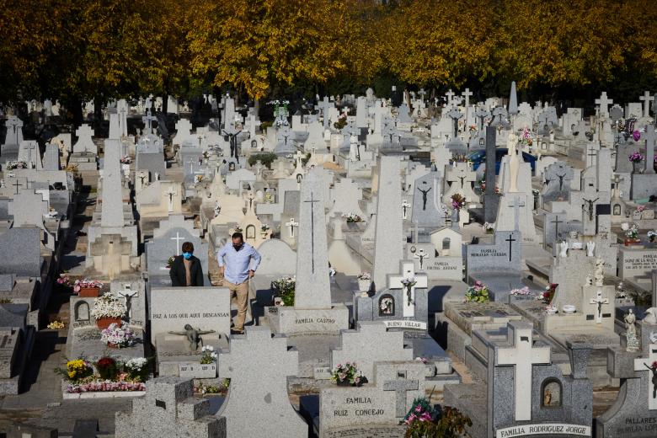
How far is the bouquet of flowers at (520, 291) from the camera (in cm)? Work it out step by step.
Opposite edges: (510, 291), (530, 291)
Physical size ≈ 28.5 cm
Size in the image = 530 − 510 = 20 px
Focal length ≈ 1340 px
Depth = focal length × physical size / size in the image = 1340 × 28.5 / 20 = 1909.5 cm
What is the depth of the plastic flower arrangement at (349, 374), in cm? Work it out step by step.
Opposite edges: (331, 377), (367, 378)
Physical size ≈ 35.3 cm
Size in the image = √((367 − 331)² + (378 − 377)²) = 36 px
Depth = focal length × physical size / size in the image = 1340 × 35.3 / 36 = 1313.9 cm
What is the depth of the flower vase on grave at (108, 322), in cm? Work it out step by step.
Opposite edges: (96, 324), (121, 319)
Physical size ≈ 31.9 cm
Size in the image = √((121 − 96)² + (324 − 319)²) = 25 px
Depth = focal length × physical size / size in the image = 1340 × 31.9 / 25 = 1709.8 cm
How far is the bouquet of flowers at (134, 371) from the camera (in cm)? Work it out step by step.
Opposite edges: (123, 369), (149, 369)
Physical size ≈ 29.1 cm
Size in the image = 149 − 123 = 26 px
Depth = focal length × physical size / size in the image = 1340 × 29.1 / 26 = 1499.8 cm
